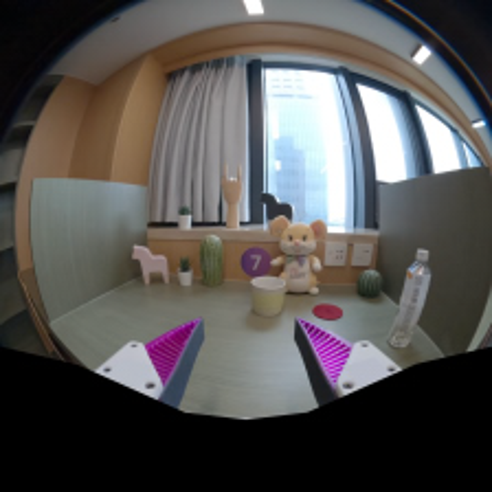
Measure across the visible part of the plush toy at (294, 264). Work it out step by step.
Real span ≈ 21.5 cm
Opposite edges: (291, 291), (299, 225)
Span in the image = √((299 - 291)² + (291 - 225)²) = 66 px
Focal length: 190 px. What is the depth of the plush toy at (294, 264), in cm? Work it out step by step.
Distance = focal length × real span / span in the image = 190 × 21.5 / 66 = 61.9 cm
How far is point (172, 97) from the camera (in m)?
0.975
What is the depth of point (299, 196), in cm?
128.8
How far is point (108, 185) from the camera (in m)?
0.528
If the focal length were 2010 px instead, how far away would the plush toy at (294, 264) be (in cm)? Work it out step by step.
Distance = focal length × real span / span in the image = 2010 × 21.5 / 66 = 654.8 cm
